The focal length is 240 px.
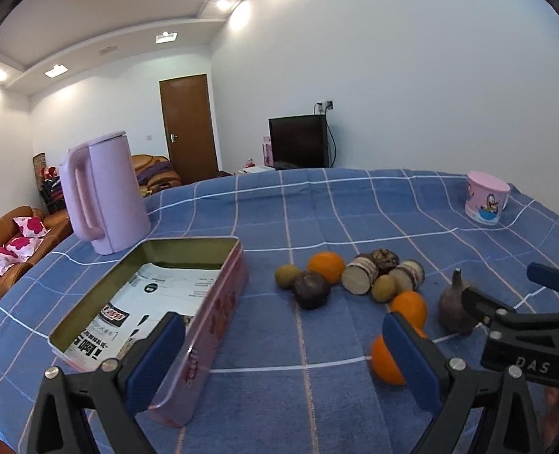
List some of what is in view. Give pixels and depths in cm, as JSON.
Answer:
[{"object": "open pink tin", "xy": [219, 306], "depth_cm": 19.0}, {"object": "fruits", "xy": [325, 267], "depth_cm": 23.8}]

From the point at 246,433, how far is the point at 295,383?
52mm

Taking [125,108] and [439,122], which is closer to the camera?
[439,122]

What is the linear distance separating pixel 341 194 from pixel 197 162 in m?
4.167

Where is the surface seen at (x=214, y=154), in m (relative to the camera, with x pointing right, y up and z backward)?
(-1.219, 1.376, -4.235)

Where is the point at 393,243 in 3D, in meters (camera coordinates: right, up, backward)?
(0.160, -0.021, -0.310)

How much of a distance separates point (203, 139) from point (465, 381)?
456.0 centimetres

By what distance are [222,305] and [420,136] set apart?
4.317 feet

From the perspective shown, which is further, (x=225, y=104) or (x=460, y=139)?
(x=225, y=104)

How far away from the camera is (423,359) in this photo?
0.063 metres

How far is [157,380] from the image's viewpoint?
68 millimetres

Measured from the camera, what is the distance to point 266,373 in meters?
0.155

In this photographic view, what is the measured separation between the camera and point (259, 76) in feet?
7.543

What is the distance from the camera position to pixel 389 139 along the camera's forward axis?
1.261 m

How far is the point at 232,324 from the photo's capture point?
0.676 feet

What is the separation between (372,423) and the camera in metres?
0.105

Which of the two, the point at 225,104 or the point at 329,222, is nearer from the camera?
the point at 329,222

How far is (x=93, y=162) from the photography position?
30.1 centimetres
